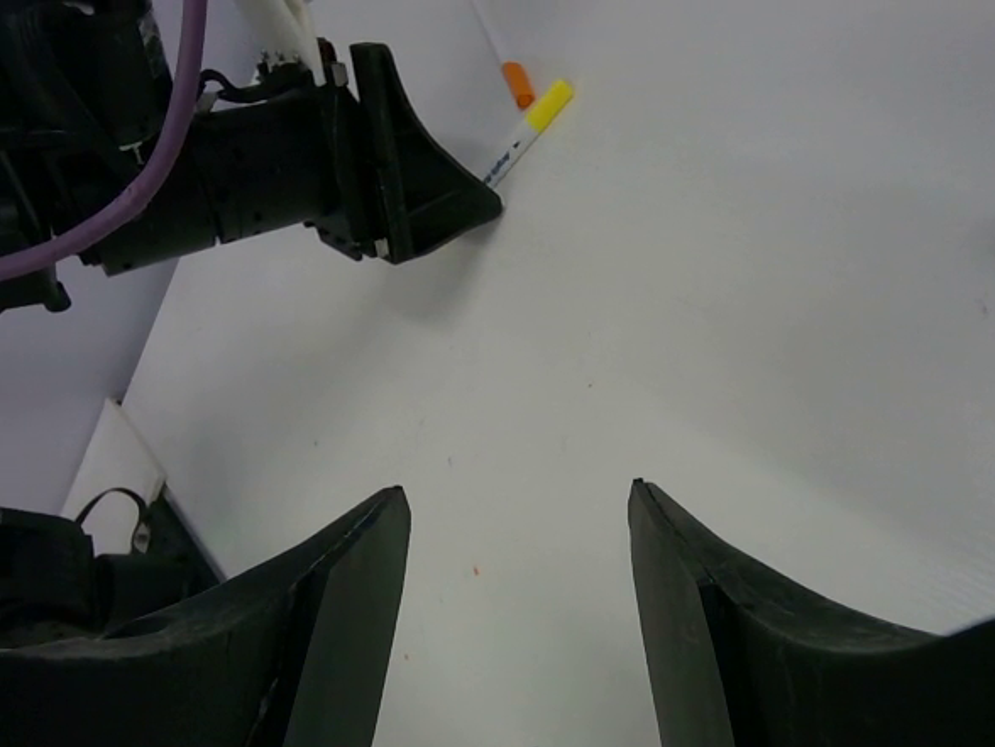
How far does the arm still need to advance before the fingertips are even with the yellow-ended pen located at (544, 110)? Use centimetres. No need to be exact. 29 centimetres.
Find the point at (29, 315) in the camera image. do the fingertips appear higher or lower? Lower.
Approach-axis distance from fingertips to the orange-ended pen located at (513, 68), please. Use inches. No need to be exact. 13 inches.
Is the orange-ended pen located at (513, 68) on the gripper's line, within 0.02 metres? Nope.
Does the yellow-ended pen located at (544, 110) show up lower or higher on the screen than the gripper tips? Higher.
